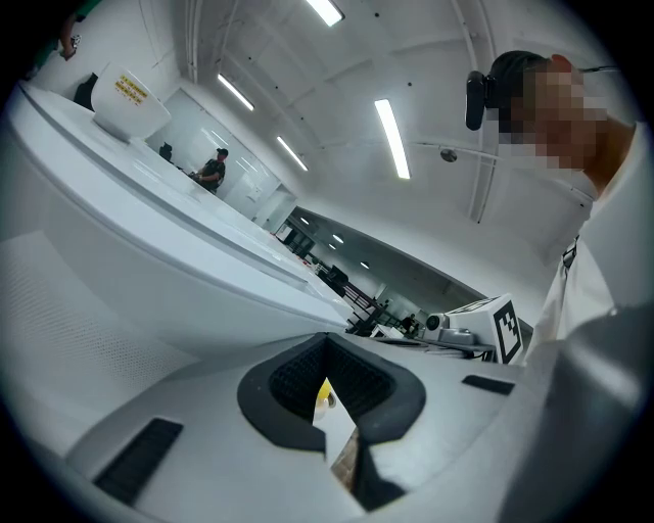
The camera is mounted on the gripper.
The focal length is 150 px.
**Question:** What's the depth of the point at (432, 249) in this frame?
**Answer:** 2.66 meters

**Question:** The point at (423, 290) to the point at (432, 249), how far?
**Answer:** 2.29 meters

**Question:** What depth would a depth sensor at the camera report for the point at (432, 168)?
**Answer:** 2.29 meters

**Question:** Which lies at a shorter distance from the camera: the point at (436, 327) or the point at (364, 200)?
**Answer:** the point at (436, 327)

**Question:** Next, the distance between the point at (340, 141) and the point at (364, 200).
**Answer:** 1.66 meters

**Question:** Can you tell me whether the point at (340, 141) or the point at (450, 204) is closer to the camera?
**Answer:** the point at (450, 204)

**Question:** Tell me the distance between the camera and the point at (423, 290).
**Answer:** 4.34 meters

